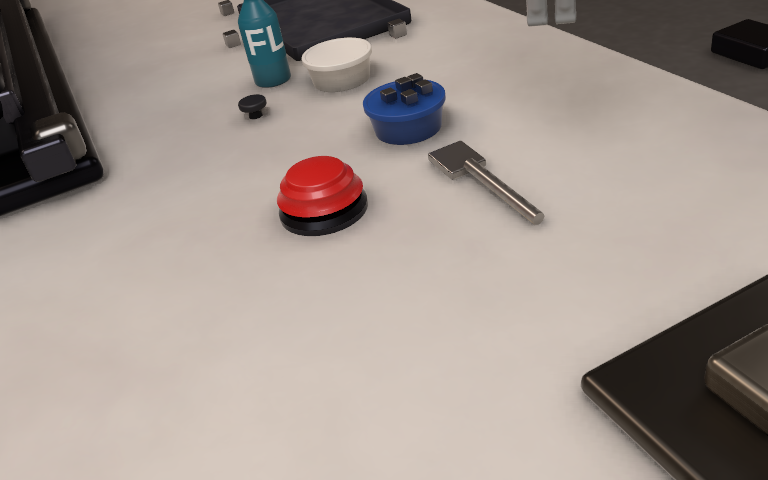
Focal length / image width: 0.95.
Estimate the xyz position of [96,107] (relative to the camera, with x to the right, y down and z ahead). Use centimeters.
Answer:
(-50.3, -23.2, 127.7)

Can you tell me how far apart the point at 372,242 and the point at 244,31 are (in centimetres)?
52.8

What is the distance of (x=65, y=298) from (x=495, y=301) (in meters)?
0.49

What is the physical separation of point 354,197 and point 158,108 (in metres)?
0.54

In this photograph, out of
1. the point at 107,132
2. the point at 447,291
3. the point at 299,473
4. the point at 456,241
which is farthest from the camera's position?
the point at 107,132

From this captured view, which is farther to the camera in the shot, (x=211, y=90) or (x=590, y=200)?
(x=211, y=90)

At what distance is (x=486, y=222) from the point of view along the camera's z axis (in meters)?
0.82

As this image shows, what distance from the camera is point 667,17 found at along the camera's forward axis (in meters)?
3.34

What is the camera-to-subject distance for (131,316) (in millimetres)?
786

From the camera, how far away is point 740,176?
81.9 cm

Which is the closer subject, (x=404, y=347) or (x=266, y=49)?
(x=404, y=347)

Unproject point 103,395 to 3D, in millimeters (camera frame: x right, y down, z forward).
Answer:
(-267, 148, 695)

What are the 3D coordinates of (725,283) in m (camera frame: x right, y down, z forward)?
(0.321, 0.041, 0.686)

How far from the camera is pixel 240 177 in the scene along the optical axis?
3.265ft

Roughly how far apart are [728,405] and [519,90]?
2.076ft

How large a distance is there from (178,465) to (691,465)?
1.320 ft

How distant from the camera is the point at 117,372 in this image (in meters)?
0.72

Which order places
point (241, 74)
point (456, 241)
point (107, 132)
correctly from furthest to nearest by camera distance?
point (241, 74)
point (107, 132)
point (456, 241)

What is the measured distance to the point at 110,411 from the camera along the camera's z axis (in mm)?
676

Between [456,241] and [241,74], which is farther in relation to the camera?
[241,74]

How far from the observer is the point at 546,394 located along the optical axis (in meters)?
0.61

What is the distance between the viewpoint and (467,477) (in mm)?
560

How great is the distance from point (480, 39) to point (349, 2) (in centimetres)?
38.0
